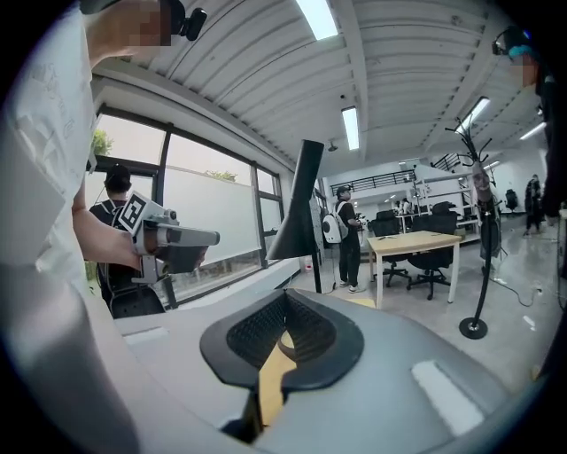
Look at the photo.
Determine the distance from point x=259, y=132 to point x=293, y=152. (Unit: m) Reply in plain English.

I'd say 1.10 m.

Next: point x=198, y=207 or point x=259, y=132, which is closer to the camera? Reply in plain English.

Point x=198, y=207 is closer to the camera.

What depth would a depth sensor at the camera report for point x=376, y=240, in m? Reply in plain English.

That's 1.68 m.

What depth would a depth sensor at the camera report for point x=251, y=211, in m? Reply in plain English.

Around 2.49 m.

Is point x=275, y=194 nearer to the camera than point x=205, y=177, or the other way round? Reply in plain English.

Pretty sure it's point x=205, y=177.

Where along the depth axis is point x=293, y=152, counting from the camera, in m? Reply in plain English.

Roughly 3.02 m.

